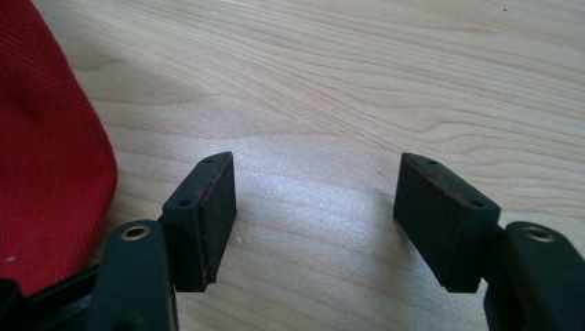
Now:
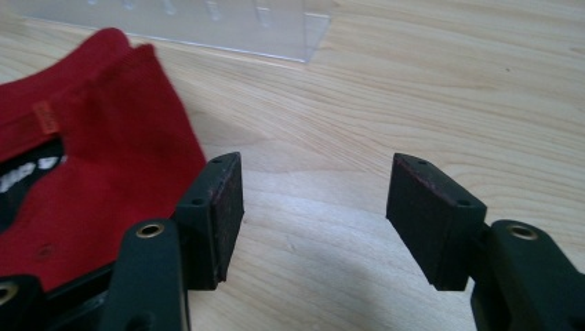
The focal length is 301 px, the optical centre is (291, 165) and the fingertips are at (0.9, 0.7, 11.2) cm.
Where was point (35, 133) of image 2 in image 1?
out of view
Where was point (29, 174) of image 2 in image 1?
out of view
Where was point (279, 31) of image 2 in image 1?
out of view
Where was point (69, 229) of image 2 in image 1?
out of view
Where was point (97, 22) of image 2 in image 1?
out of view
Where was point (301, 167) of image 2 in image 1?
[255, 131]
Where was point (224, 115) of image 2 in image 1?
[151, 63]
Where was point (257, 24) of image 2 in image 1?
out of view
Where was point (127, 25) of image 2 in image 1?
out of view
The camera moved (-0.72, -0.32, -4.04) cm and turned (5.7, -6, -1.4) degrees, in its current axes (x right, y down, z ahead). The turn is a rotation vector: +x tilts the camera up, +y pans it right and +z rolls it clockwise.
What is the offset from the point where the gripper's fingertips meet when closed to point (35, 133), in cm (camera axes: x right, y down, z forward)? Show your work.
In image 1: out of view, so can't triangulate
Depth ≈ 18.2 cm
Right of the camera ≈ -15.7 cm
Down from the camera ≈ -2.0 cm
From the fingertips = (right, down, depth) − fingertips = (-15.7, -2.0, 18.2) − (0.9, 0.7, 11.2) = (-16.6, -2.7, 7.0) cm
If I closed now, would that point be between the fingertips? no
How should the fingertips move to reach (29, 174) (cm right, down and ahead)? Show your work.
In image 1: out of view, so can't triangulate
Depth ≈ 17.1 cm
Right of the camera ≈ -15.1 cm
Down from the camera ≈ 0.5 cm
From the fingertips = (right, down, depth) − fingertips = (-15.1, 0.5, 17.1) − (0.9, 0.7, 11.2) = (-16.0, -0.2, 5.9) cm
If I closed now, would that point be between the fingertips? no
